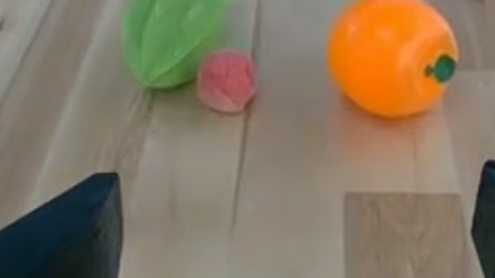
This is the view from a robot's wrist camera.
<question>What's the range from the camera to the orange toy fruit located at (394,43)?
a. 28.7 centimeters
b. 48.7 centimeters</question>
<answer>a</answer>
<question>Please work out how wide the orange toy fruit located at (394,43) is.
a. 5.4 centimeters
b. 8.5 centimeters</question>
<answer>a</answer>
